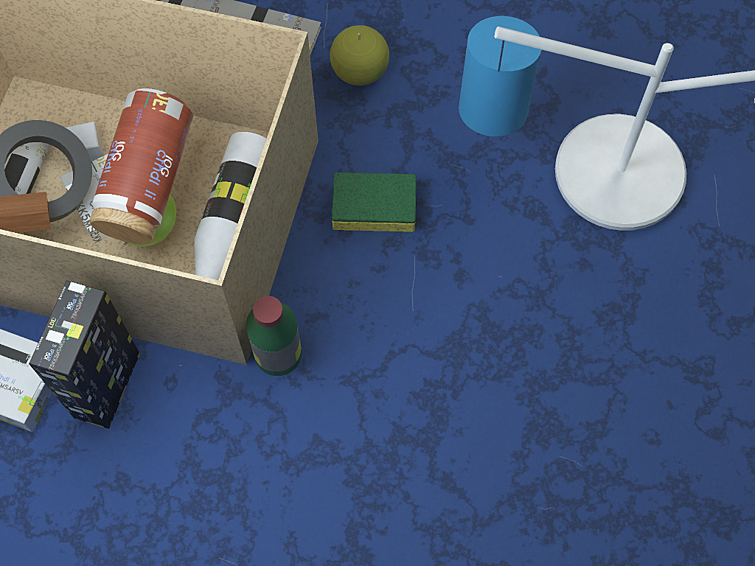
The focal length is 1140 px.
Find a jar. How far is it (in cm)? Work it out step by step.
Location: (141, 166)
Opposite edges: (118, 238), (164, 92)
Apparent span = √((164 - 118)² + (238 - 92)²) = 153 px
True span ≈ 16.2 cm
Depth = focal length × true span / apparent span = 1140 × 16.2 / 153 = 120.7 cm
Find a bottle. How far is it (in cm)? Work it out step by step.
Location: (273, 336)
Opposite edges: (250, 342), (297, 329)
Apparent span = √((297 - 250)² + (342 - 329)²) = 49 px
True span ≈ 5.1 cm
Depth = focal length × true span / apparent span = 1140 × 5.1 / 49 = 118.7 cm
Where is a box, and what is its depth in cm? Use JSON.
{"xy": [85, 354], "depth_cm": 111.9}
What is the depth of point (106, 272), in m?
1.124
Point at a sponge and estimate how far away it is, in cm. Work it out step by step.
Location: (374, 202)
Opposite edges: (333, 201), (415, 203)
Apparent span = √((415 - 333)² + (203 - 201)²) = 82 px
True span ≈ 9.6 cm
Depth = focal length × true span / apparent span = 1140 × 9.6 / 82 = 133.5 cm
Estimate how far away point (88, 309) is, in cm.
111.5
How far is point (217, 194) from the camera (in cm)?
130.1
